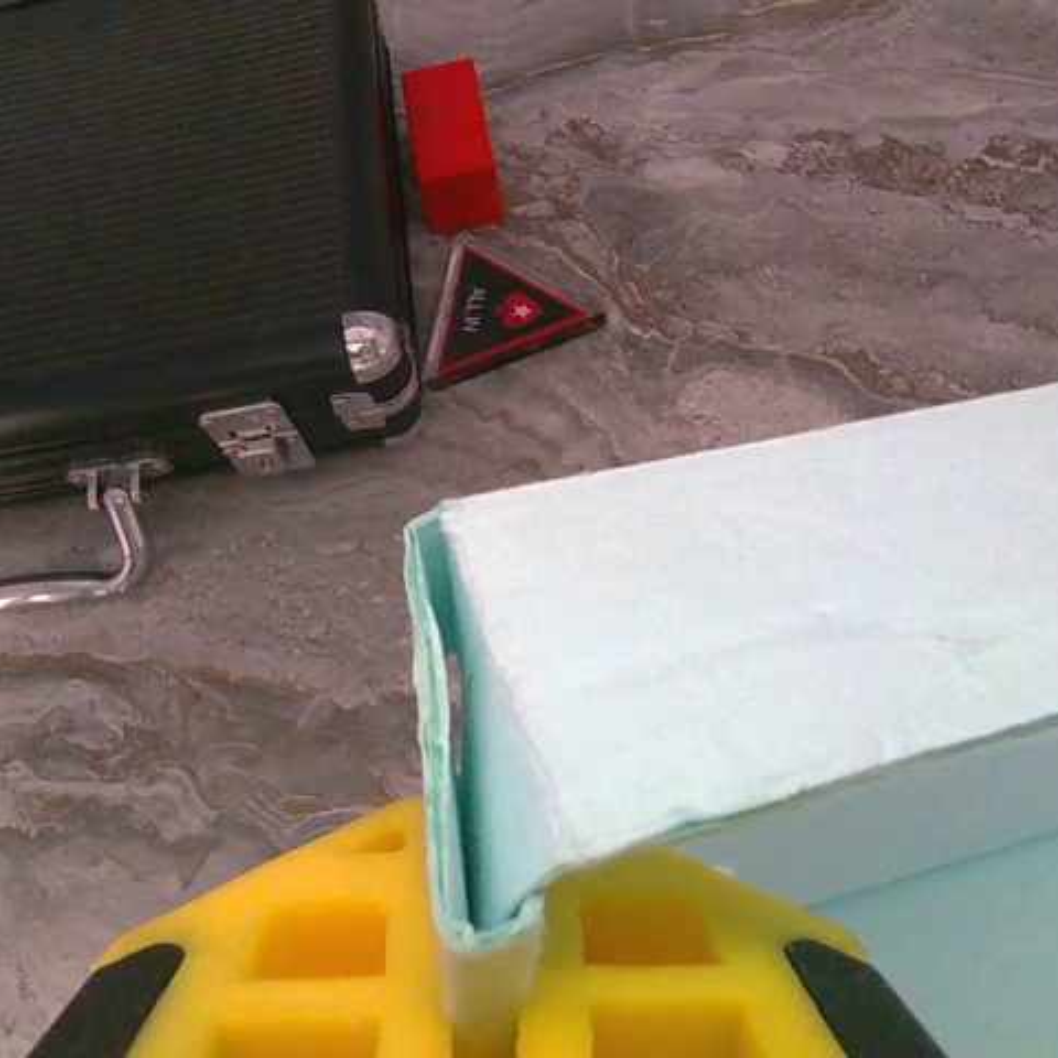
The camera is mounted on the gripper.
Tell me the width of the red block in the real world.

Roughly 0.030 m.

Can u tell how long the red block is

Roughly 0.065 m.

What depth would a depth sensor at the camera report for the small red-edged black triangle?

Roughly 0.317 m.

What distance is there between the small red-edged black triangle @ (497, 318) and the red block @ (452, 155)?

Roughly 0.065 m.

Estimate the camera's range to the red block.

Roughly 0.322 m.

